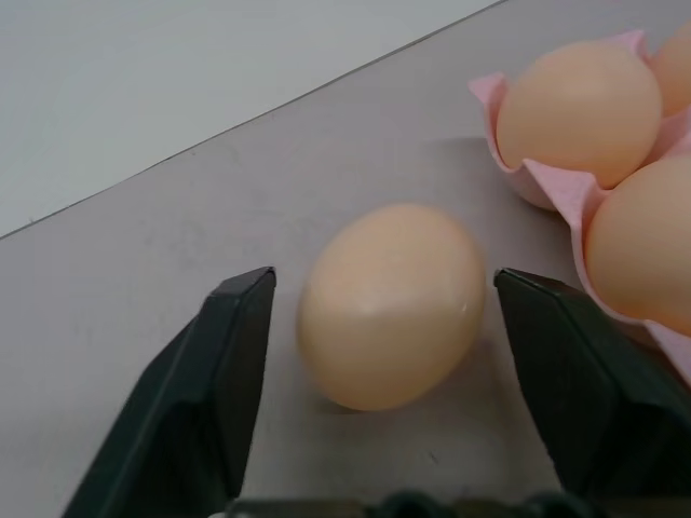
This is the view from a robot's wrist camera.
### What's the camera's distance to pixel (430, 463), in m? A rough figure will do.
The depth is 0.09 meters.

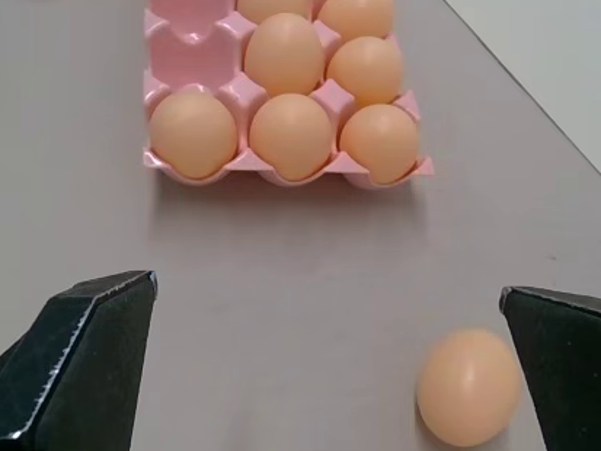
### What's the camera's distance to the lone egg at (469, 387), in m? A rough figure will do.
The depth is 0.21 meters.

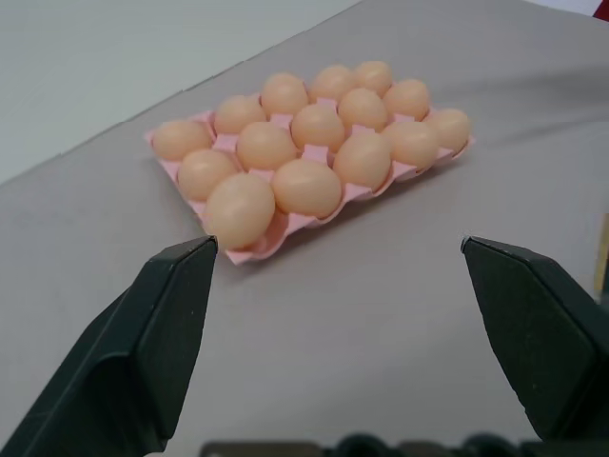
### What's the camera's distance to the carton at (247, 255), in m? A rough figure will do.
The depth is 0.21 meters.

